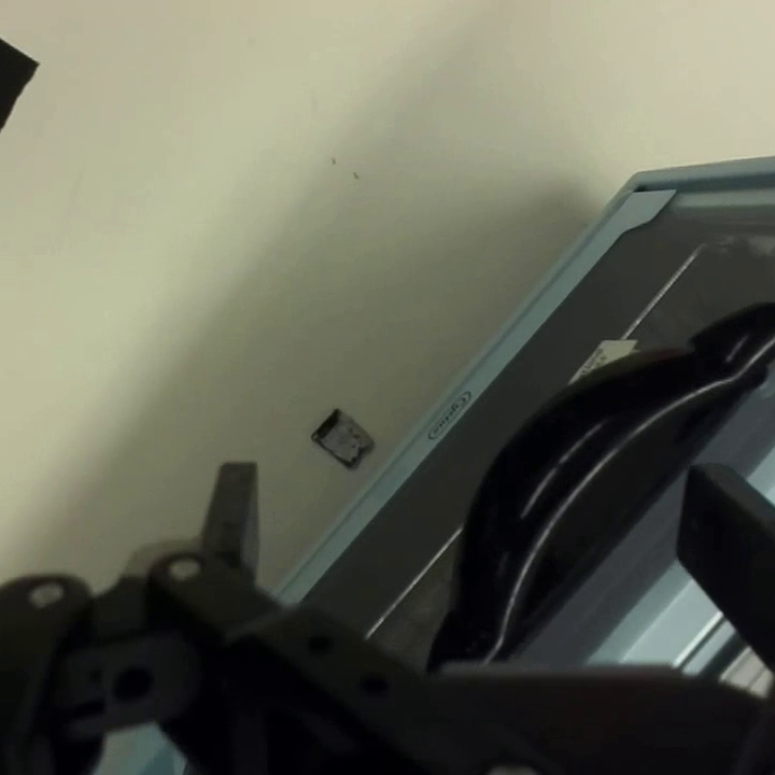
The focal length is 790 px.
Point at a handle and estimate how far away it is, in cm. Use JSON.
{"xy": [534, 474], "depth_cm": 19.7}
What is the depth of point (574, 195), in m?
0.375
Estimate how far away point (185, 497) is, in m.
0.370
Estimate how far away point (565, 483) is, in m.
0.196
